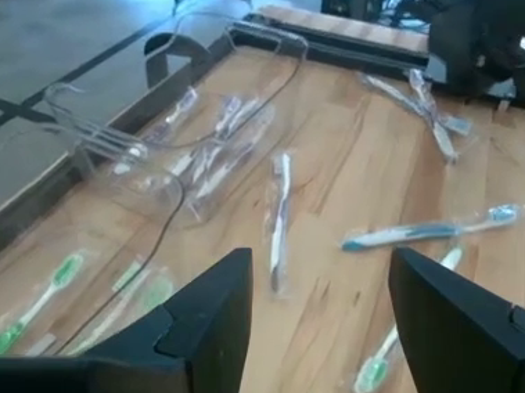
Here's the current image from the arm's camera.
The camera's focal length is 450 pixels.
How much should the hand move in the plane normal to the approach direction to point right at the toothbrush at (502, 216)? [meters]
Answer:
Move the gripper 0.211 m right and 0.131 m down.
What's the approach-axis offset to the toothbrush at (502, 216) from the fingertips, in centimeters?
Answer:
Approximately 33.1 cm.
